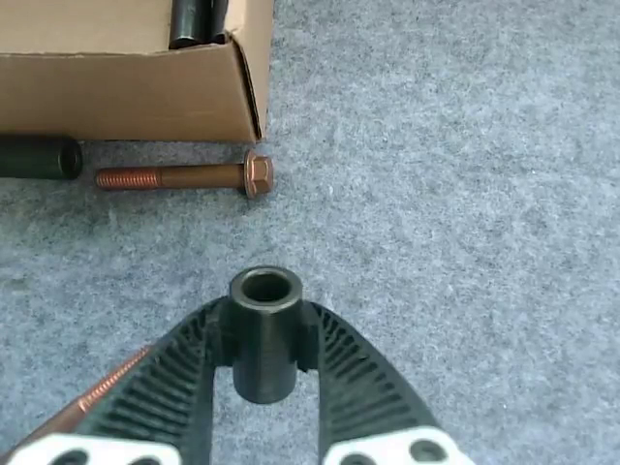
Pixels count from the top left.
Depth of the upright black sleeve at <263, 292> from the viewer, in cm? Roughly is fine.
12 cm
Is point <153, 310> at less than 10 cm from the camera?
no
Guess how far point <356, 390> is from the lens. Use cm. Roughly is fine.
9 cm
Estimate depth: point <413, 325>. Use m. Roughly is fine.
0.17 m
